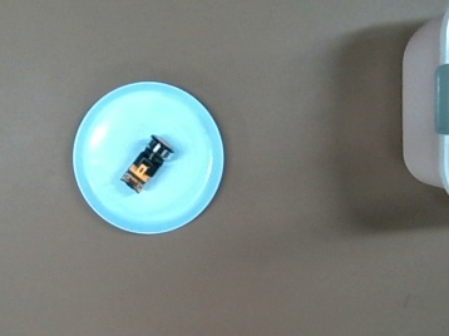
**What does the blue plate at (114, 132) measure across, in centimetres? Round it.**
19 cm

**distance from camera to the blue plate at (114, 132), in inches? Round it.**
24 in

